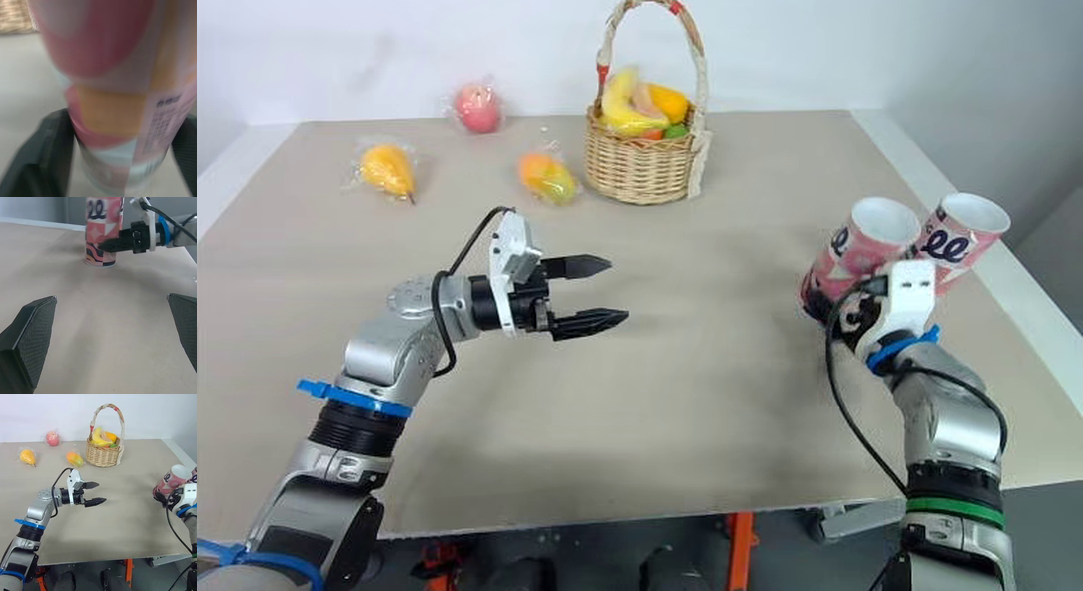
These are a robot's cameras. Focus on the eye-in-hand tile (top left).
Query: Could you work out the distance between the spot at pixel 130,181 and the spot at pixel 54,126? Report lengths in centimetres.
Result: 4.5 cm
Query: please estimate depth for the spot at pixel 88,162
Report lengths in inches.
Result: 3.0 in
